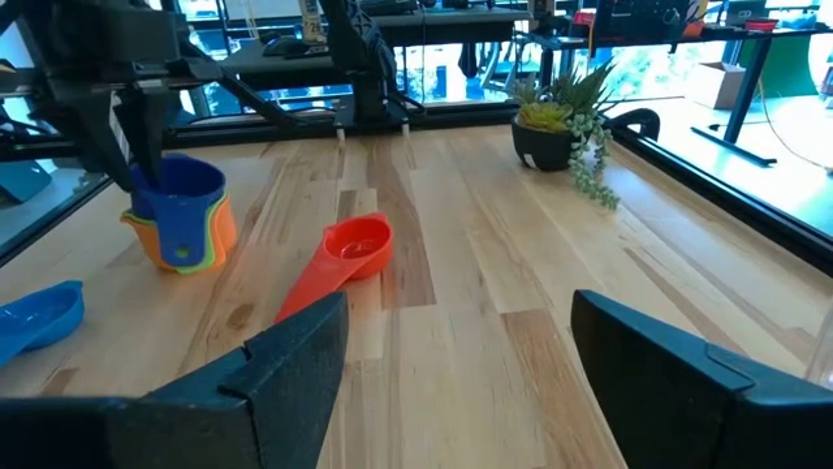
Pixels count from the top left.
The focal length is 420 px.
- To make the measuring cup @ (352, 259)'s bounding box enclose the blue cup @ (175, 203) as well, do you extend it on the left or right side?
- Left
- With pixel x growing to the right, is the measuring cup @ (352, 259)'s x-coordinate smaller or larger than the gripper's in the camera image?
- Smaller
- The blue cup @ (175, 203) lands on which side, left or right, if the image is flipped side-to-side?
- Right
